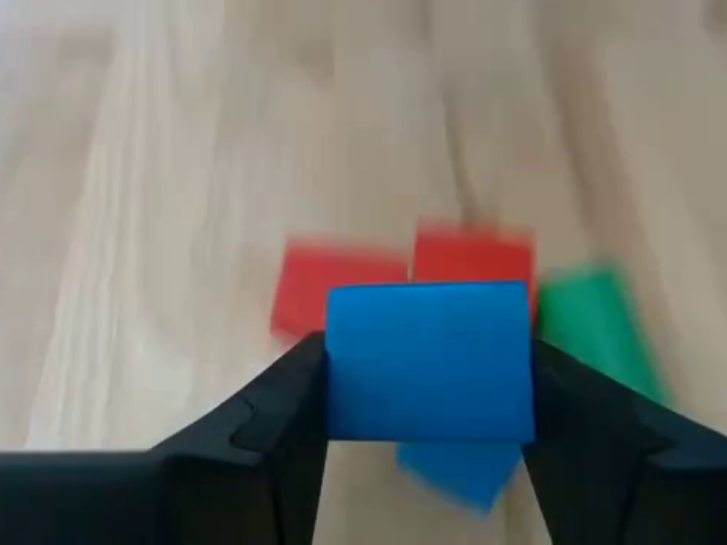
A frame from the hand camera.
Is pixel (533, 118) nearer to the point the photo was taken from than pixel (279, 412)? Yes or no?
No.
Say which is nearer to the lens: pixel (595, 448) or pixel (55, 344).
Pixel (595, 448).
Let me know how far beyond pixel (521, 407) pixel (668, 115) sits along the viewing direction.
4.8 inches.
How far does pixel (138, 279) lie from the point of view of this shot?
6.5 inches.
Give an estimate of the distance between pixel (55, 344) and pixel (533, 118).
7.7 inches.
